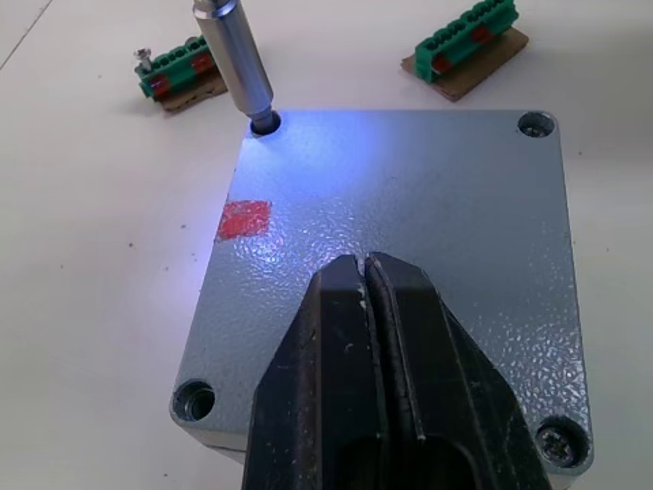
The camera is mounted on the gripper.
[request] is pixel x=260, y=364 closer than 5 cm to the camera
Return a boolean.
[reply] false
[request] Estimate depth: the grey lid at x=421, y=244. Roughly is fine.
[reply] Looking through the camera, the grey lid at x=421, y=244 is about 11 cm away.
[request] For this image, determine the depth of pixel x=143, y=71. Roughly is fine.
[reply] The camera sees pixel x=143, y=71 at a depth of 22 cm.
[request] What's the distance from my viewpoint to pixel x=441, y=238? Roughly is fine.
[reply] The depth of pixel x=441, y=238 is 11 cm.
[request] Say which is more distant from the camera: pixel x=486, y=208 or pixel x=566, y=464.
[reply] Between pixel x=486, y=208 and pixel x=566, y=464, the greater distance from the camera belongs to pixel x=486, y=208.
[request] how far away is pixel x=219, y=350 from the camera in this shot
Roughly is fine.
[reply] The image puts pixel x=219, y=350 at a depth of 10 cm.
